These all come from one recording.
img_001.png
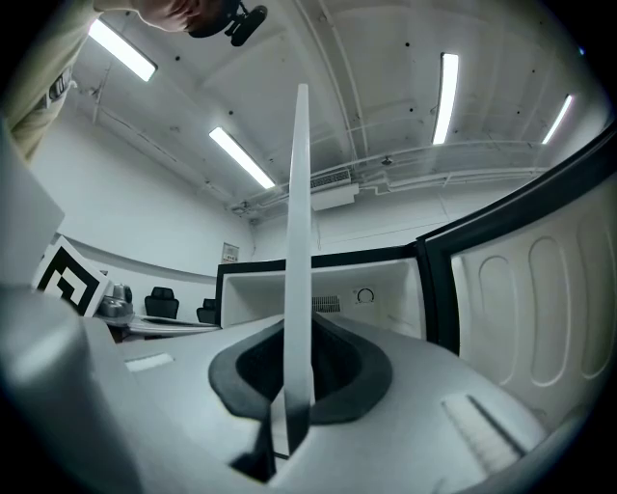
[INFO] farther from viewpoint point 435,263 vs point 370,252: point 370,252
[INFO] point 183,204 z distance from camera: 2.11 m
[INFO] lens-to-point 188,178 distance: 2.11 m
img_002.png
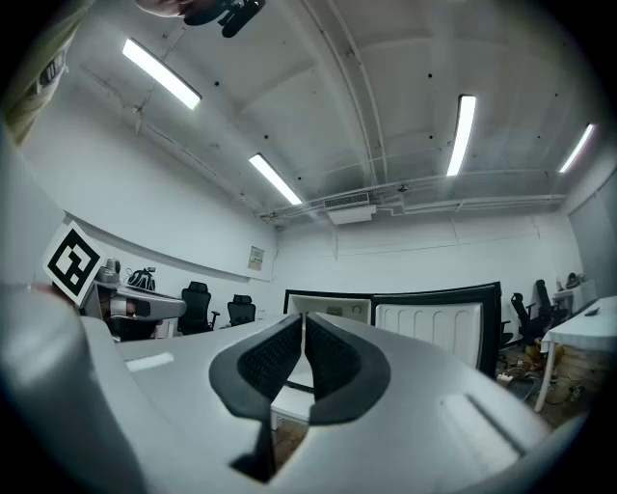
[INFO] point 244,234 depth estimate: 3.26 m
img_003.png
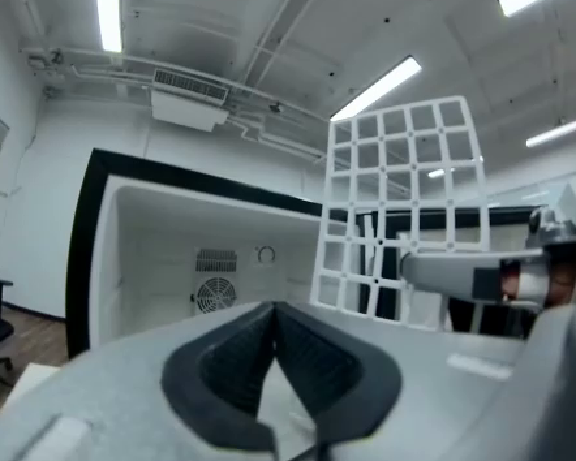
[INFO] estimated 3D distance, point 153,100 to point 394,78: 2.72 m
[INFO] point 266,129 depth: 2.70 m
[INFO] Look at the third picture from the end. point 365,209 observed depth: 2.76 m
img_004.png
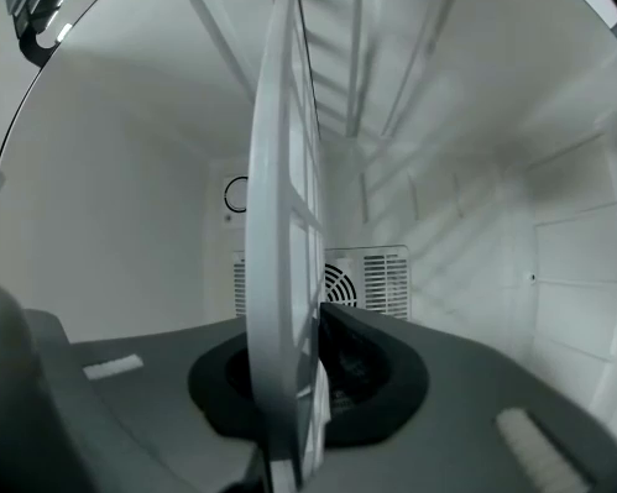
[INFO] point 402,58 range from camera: 0.08 m
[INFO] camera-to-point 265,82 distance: 0.05 m
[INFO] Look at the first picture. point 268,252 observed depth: 3.45 m
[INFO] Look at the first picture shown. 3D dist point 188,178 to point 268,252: 2.33 m
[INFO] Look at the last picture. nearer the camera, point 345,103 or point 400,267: point 345,103
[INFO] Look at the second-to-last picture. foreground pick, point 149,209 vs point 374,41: point 149,209
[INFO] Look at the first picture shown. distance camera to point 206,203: 2.57 m
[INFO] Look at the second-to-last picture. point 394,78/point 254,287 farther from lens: point 394,78
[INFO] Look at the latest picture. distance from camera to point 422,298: 0.20 m
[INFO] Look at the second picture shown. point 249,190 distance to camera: 3.00 m
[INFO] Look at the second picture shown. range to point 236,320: 2.08 m
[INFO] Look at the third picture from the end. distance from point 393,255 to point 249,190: 3.36 m
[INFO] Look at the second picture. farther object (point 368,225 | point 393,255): point 368,225
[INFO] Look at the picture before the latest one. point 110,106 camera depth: 1.76 m
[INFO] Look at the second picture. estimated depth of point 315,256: 3.55 m
